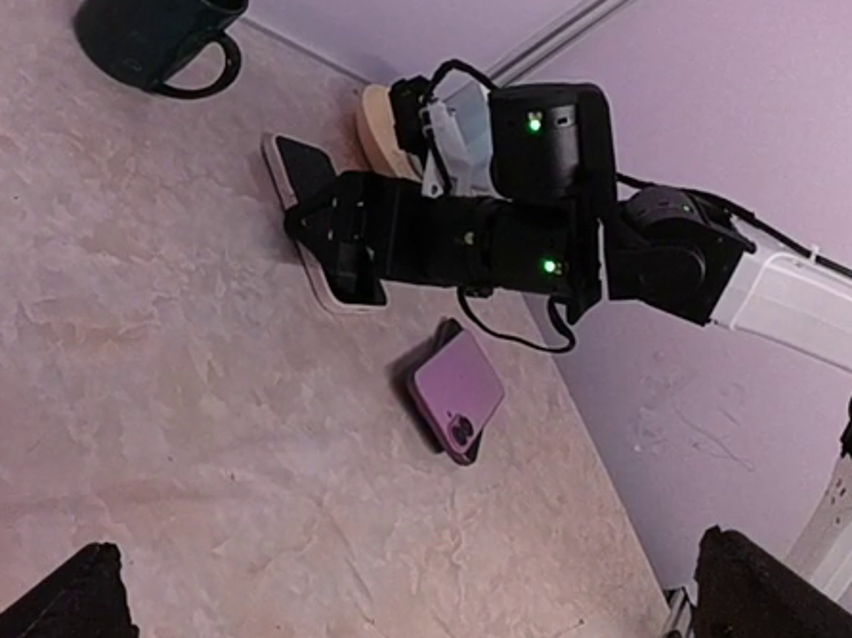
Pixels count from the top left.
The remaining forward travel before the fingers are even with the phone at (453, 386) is 34.9 centimetres.
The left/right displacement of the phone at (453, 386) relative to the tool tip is 3.9 centimetres to the right.
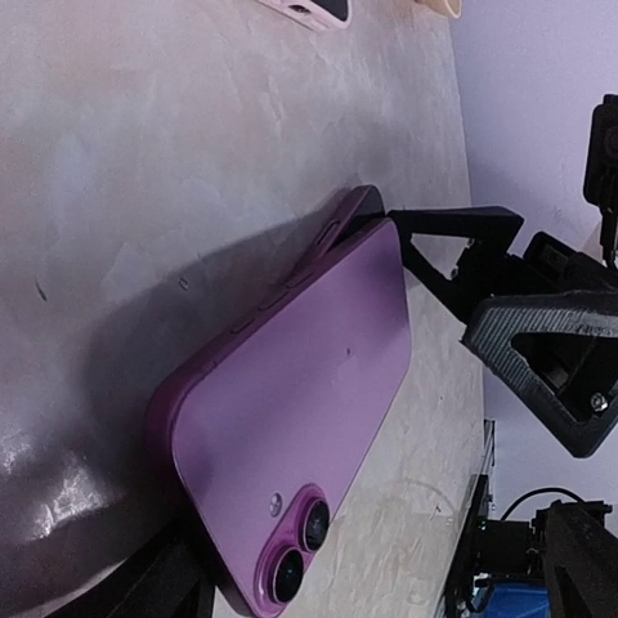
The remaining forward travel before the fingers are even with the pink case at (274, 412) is 2.0 centimetres.
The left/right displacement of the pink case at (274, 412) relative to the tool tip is 2.4 centimetres to the left.
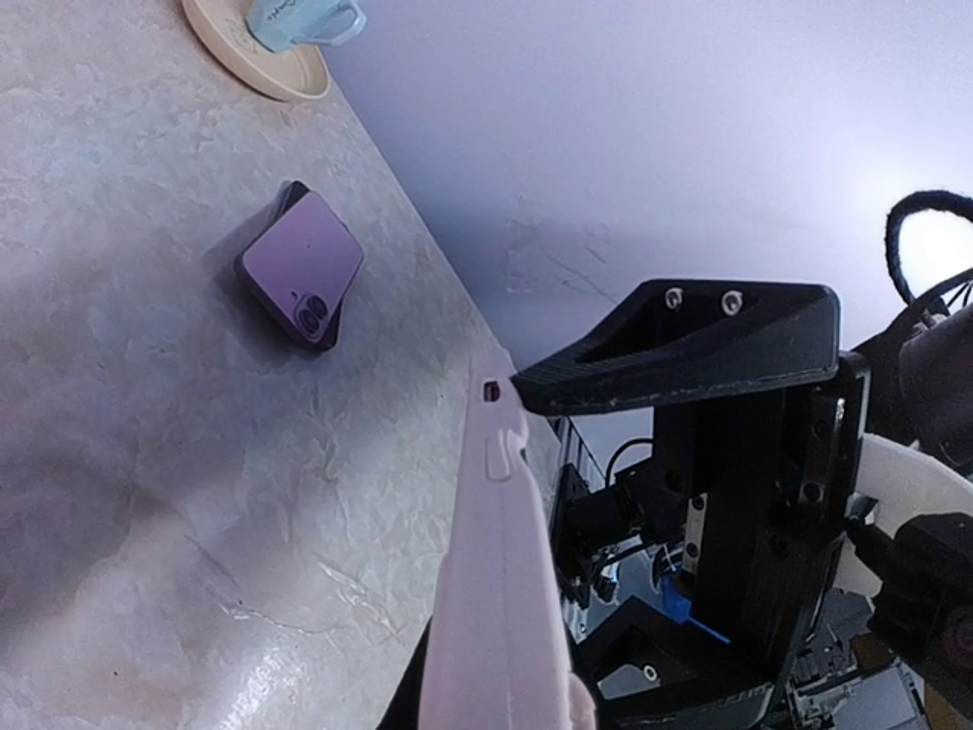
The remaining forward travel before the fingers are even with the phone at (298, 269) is 25.5 centimetres.
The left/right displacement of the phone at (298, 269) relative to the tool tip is 12.0 centimetres to the left.
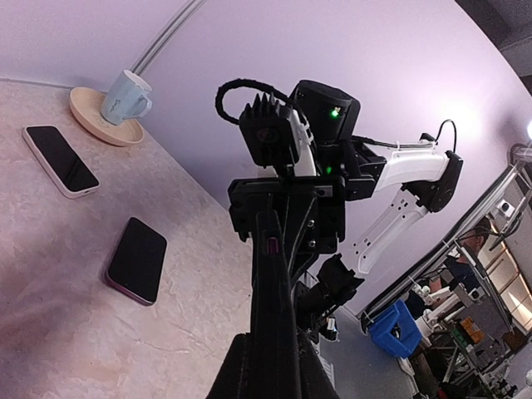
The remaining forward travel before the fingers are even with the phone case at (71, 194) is 24.6 centimetres.
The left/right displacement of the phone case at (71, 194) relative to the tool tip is 26.6 centimetres to the left.
